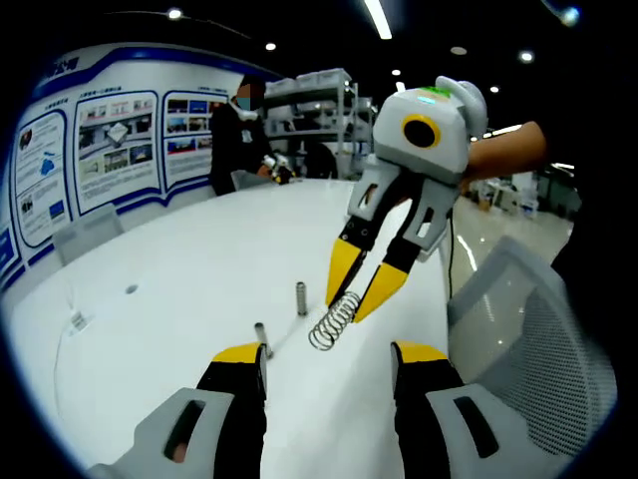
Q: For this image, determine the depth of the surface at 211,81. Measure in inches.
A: About 66.9 inches.
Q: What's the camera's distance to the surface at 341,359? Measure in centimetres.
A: 23.9 centimetres.
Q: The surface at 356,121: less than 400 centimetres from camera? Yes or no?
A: yes
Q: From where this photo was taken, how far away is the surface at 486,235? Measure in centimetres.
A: 252.5 centimetres, roughly.
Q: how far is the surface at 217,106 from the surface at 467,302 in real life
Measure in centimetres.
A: roughly 290.3 centimetres
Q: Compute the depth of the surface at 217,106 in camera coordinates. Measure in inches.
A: The camera is 76.6 inches from the surface at 217,106.
